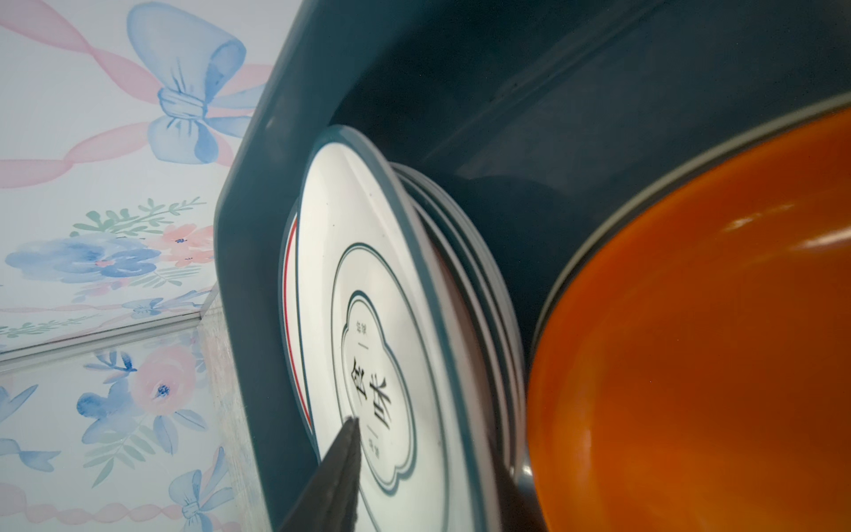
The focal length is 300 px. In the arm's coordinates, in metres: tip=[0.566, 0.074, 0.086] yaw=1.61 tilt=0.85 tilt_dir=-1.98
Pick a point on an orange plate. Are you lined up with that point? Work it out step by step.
Orange plate: at (689, 386)
Going straight down, the gripper lands at: (429, 422)
Offset right in the image: about 0.061 m
Offset up in the image: about 0.025 m
Image right, in the arm's axes = (cos(yaw), sin(yaw)) = (cos(1.61), sin(1.61)) = (-0.039, 0.999)
Image up, in the arm's axes = (-sin(yaw), cos(yaw)) = (-0.999, -0.039)
Move = offset right * image right + offset up * image up = 0.061 * (-0.039, 0.999) + 0.025 * (-0.999, -0.039) = (-0.027, 0.060) m
Target = tip + move = (0.566, 0.074) + (-0.027, 0.060) = (0.539, 0.134) m
Distance to move = sqrt((-0.027)^2 + 0.060^2) = 0.066 m
Lined up (within 0.02 m)? 0.066 >= 0.02, so no
